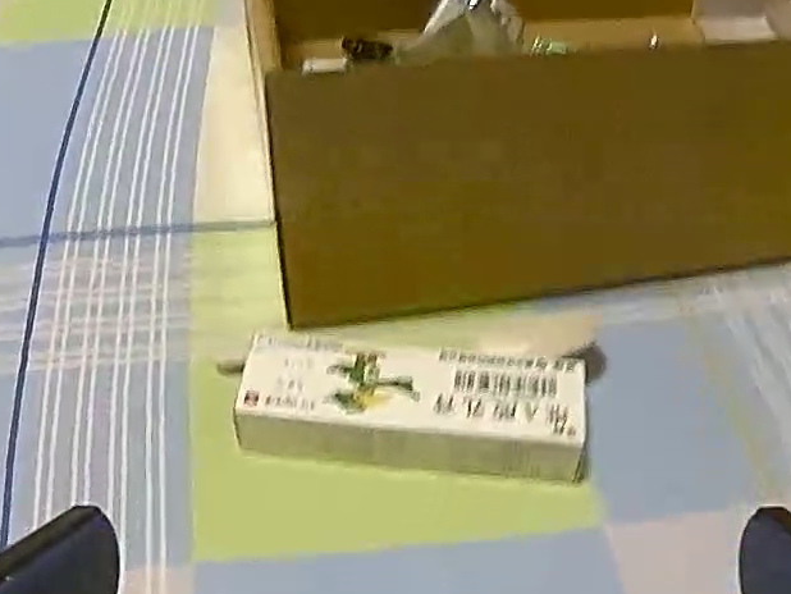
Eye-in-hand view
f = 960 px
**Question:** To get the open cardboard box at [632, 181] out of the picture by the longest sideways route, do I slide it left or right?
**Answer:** Left

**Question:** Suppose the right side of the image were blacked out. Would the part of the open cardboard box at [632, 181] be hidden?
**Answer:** Yes

